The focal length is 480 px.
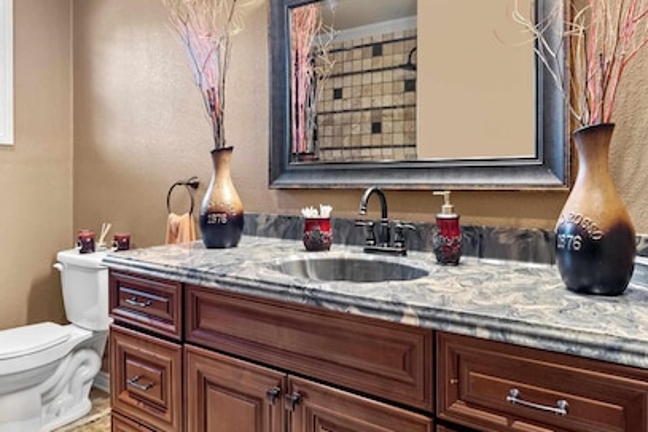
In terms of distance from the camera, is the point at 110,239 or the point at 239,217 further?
the point at 110,239

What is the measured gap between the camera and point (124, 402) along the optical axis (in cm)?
159

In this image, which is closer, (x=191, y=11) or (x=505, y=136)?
(x=505, y=136)

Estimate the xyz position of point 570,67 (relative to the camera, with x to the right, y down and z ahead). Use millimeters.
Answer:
(671, -403, 1262)

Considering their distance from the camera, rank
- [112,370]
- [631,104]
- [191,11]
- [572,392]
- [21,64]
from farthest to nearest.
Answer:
[21,64] > [191,11] > [112,370] > [631,104] > [572,392]

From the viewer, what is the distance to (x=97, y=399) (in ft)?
8.79

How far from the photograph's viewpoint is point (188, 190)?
7.57 feet

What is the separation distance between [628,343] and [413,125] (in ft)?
3.30

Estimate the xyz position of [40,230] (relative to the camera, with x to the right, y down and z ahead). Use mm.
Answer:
(-1609, 76, 2832)

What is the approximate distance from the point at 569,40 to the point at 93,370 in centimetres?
256

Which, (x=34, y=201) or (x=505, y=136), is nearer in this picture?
(x=505, y=136)

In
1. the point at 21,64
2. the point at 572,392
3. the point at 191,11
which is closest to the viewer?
the point at 572,392

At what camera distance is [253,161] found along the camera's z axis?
202cm

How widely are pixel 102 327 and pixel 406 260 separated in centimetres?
170

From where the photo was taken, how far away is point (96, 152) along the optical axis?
277cm

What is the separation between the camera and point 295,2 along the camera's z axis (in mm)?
1849

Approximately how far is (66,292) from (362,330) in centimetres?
205

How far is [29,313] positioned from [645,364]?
9.95 ft

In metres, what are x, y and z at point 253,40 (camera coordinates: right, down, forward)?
(-0.29, -0.73, 2.00)

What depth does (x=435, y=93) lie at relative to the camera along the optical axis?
1516 mm

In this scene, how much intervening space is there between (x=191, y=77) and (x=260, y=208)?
0.74m

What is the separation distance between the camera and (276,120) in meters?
1.91

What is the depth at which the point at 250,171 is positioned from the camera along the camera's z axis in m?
2.03
